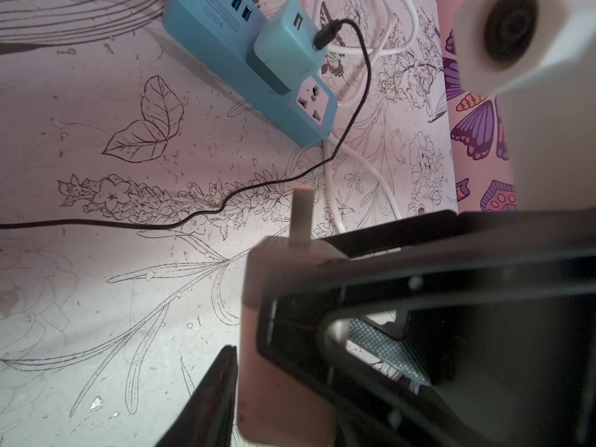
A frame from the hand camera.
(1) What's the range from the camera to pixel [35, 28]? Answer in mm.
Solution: 131 mm
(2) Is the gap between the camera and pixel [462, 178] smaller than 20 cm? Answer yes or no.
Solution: no
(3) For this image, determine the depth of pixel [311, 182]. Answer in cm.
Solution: 27 cm
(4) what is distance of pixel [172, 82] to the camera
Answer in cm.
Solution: 18 cm
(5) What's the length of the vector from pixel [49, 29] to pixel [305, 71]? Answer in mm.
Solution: 156 mm
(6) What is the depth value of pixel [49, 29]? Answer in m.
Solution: 0.14 m
